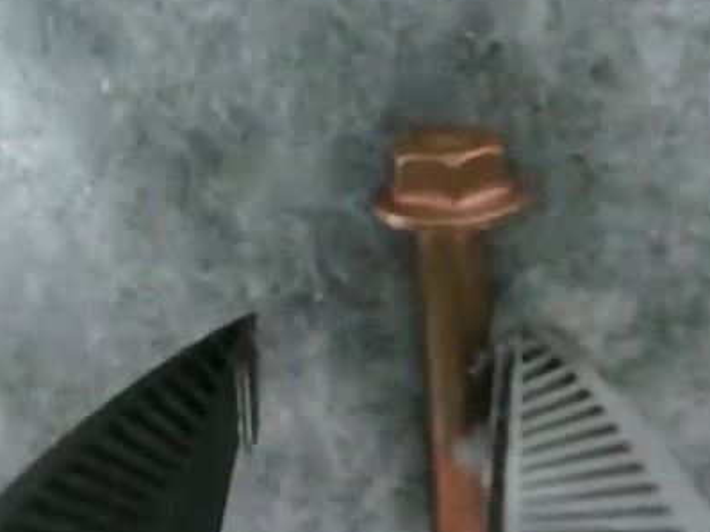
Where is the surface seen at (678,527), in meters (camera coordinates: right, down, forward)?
(0.032, 0.026, 0.083)

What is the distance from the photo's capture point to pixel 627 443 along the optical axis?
95 millimetres

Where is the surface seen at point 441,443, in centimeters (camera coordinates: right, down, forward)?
(1.3, 2.6, 12.0)

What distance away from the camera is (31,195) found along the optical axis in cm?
11.4

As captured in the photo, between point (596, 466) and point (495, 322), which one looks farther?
point (495, 322)

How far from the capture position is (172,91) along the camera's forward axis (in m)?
0.106

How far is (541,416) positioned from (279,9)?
6.0 cm

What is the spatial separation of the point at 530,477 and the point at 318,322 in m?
0.040

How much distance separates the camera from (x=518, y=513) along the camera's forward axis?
0.085m

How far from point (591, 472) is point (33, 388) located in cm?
8.6

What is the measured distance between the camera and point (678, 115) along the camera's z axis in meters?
0.101

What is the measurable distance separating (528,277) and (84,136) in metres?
0.065

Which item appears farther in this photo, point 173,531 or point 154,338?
point 154,338

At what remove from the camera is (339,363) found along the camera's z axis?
120mm

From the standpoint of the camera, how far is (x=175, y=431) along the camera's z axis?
0.339 feet

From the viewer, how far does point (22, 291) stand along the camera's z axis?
121mm

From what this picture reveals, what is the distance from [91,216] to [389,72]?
4.8 centimetres

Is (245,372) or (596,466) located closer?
(596,466)

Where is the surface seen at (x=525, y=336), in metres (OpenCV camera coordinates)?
(0.024, 0.010, 0.116)

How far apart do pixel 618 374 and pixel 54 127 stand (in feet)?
0.285

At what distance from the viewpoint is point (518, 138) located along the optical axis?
0.342ft
